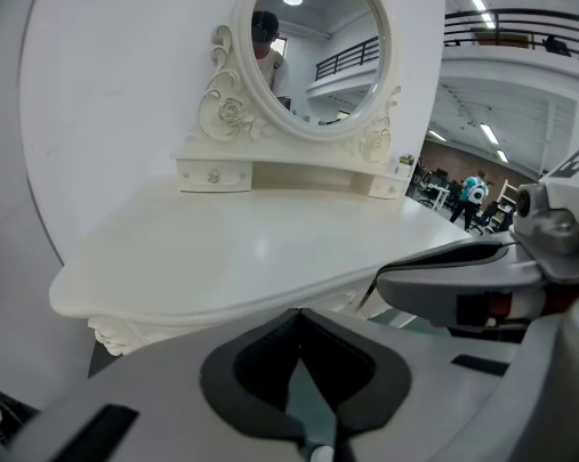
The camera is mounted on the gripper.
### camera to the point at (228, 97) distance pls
35.5 centimeters

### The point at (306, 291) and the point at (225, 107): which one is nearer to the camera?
The point at (306, 291)

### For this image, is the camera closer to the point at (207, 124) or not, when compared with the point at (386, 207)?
Yep

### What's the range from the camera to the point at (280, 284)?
18.9 centimeters

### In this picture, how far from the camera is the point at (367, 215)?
40.4 centimeters

